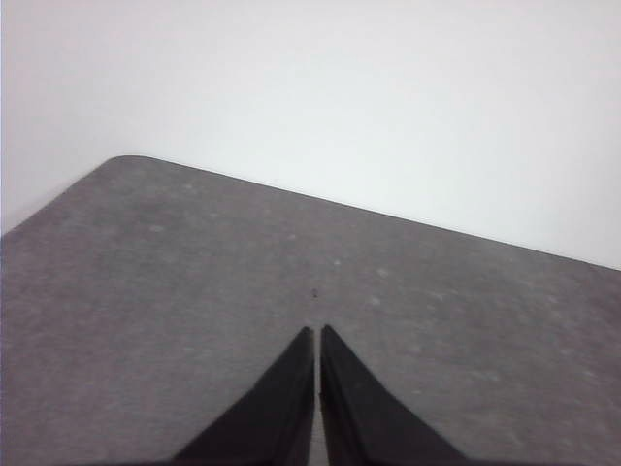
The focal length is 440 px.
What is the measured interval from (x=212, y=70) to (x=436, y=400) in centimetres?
54.5

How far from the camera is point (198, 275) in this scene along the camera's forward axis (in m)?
0.50

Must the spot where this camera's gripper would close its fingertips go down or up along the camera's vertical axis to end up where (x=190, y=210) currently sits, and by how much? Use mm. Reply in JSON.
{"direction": "up", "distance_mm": 63}

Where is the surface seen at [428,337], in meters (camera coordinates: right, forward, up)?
(0.127, 0.508, -0.119)

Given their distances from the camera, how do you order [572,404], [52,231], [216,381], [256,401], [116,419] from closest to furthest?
1. [256,401]
2. [116,419]
3. [216,381]
4. [572,404]
5. [52,231]

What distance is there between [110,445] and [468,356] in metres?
0.36

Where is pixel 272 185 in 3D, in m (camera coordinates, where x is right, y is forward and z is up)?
(-0.079, 0.755, 0.082)

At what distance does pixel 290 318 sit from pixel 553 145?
1.761 feet

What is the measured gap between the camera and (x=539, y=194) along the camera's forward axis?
0.76 meters

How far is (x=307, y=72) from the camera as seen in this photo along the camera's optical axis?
0.67 metres

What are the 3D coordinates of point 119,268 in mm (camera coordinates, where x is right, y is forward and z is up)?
(-213, 476, -38)

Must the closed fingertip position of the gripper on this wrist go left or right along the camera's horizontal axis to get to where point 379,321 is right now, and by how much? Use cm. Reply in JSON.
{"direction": "right", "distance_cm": 7.0}

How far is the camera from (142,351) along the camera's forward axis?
1.270 ft

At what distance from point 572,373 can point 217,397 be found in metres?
0.41

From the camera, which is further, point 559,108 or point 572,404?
point 559,108

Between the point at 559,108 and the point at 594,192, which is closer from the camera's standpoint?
the point at 559,108

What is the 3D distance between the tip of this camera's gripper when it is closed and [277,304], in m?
0.37

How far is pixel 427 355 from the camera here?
478 mm

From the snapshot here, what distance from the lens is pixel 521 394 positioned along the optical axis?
464 millimetres

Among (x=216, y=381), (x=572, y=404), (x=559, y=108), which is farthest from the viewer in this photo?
(x=559, y=108)

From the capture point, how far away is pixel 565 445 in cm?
41.6

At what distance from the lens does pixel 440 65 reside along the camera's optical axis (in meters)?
0.66

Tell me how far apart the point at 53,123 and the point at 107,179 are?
16.0 centimetres

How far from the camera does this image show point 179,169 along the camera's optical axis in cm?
72.9

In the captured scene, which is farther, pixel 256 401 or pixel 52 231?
pixel 52 231

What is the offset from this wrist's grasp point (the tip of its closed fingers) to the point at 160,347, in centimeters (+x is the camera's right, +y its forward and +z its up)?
(-14.2, 27.3, -7.2)

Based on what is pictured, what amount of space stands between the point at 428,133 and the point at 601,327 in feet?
1.25
